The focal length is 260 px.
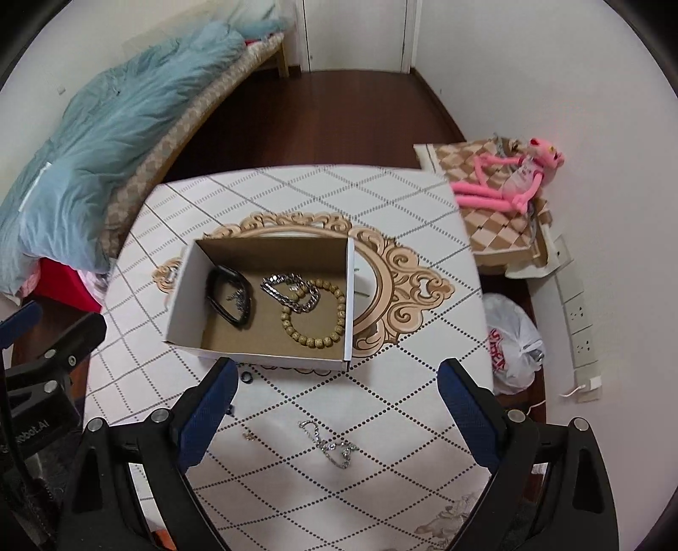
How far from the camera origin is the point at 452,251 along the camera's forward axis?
0.320 meters

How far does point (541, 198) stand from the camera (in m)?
0.548

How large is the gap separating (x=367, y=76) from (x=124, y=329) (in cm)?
222.0

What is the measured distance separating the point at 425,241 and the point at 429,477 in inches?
11.23

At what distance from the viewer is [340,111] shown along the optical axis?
125.4 centimetres

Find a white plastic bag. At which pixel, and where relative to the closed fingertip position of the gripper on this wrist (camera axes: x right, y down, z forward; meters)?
(513, 339), offset (0.430, 0.089, 0.397)

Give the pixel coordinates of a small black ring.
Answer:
[245,377]

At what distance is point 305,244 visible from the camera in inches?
10.17

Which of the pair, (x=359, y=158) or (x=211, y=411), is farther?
(x=359, y=158)

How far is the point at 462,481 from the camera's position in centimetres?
20.0

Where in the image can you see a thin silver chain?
(328, 444)

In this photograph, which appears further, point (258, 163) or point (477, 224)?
point (258, 163)

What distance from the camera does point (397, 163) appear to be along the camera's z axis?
1035 millimetres

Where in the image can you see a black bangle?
[229,301]

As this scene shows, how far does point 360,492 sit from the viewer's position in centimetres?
20.4

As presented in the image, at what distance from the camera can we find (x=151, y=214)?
1.224ft

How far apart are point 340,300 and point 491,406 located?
8.77 inches

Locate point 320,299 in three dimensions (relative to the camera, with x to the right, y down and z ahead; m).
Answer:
(-0.019, 0.014, 0.293)

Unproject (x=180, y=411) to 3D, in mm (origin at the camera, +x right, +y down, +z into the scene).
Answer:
(-53, 41, 69)

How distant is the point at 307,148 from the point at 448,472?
1247 millimetres

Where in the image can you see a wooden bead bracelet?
(315, 316)

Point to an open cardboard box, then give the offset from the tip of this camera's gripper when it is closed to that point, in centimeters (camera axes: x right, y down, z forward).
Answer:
(186,296), offset (-16.1, -2.7, 11.4)

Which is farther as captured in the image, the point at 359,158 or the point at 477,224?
the point at 359,158
